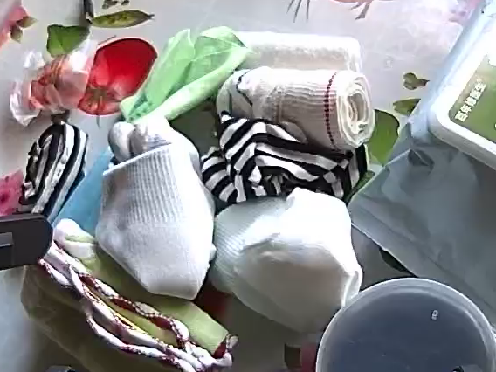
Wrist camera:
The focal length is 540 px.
Told to pick the object farther left in the photo, which should the robot choose: the white sock at x=155, y=204 or the plastic cup? Format: JSON Answer: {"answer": "the white sock"}
If the centre marker had to be moved to sit on the plastic cup, should the marker go right or left? Format: JSON Answer: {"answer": "right"}
